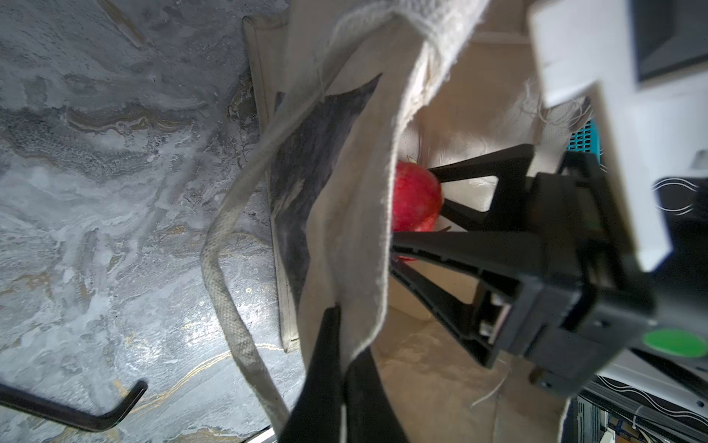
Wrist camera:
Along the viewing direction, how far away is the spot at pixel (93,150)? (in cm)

Looks like 21.2 cm.

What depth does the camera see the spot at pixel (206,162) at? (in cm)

The camera is 25.4 cm from the spot at pixel (206,162).

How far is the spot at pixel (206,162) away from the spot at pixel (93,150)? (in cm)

Around 8.4 cm, point to point.

